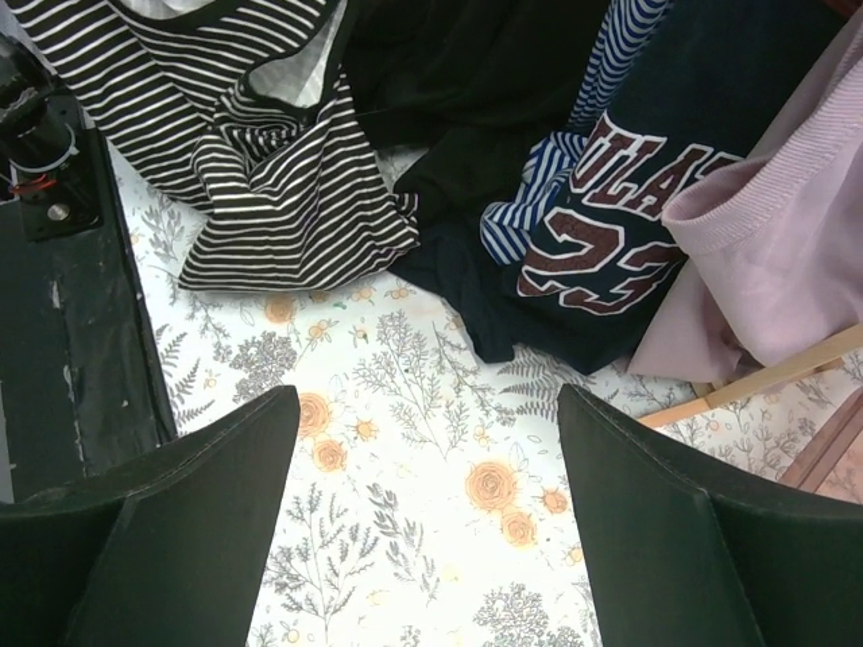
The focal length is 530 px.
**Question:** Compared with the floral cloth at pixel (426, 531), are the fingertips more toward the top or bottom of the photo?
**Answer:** top

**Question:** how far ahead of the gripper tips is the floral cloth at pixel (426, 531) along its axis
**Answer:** 7.2 cm

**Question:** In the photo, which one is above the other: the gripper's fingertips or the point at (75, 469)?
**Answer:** the gripper's fingertips

